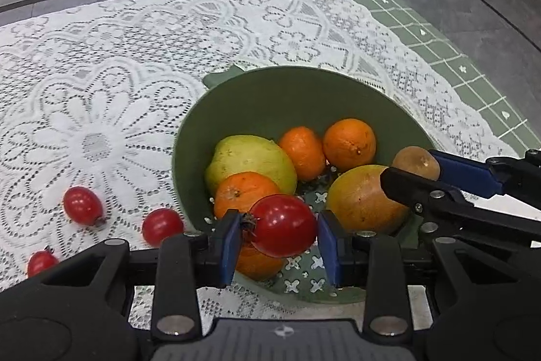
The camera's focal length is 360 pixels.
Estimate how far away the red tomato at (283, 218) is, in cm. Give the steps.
Real span: about 2.6 cm
Endpoints: (283, 194), (283, 257)
Span in pixels = 257 - 194 = 63 px
Depth = focal length * real span / span in pixels = 360 * 2.6 / 63 = 14.9 cm
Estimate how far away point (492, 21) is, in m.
1.75
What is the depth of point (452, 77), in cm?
49.6
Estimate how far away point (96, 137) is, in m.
0.32
